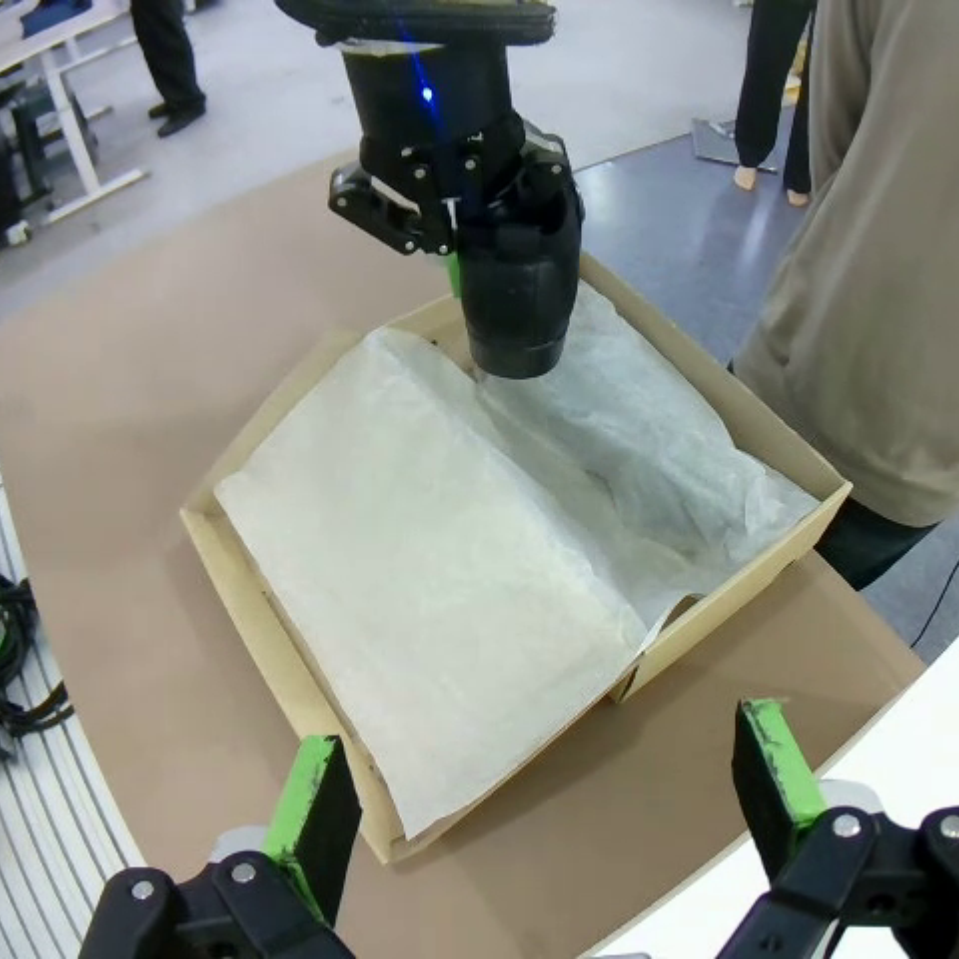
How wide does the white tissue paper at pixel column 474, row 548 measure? Just about 36.1 centimeters.
